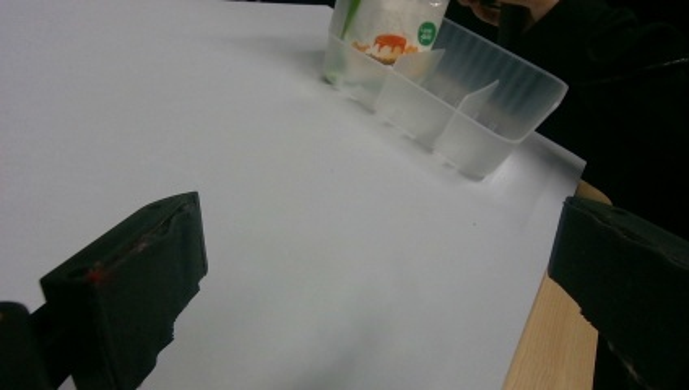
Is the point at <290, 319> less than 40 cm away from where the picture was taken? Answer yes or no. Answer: Yes.
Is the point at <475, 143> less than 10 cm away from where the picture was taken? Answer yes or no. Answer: No.
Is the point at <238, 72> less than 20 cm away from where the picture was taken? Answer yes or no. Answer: No.
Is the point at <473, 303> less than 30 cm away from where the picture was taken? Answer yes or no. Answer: Yes.
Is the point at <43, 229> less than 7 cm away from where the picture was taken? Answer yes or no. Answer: No.
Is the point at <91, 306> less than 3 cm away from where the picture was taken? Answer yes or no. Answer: No.
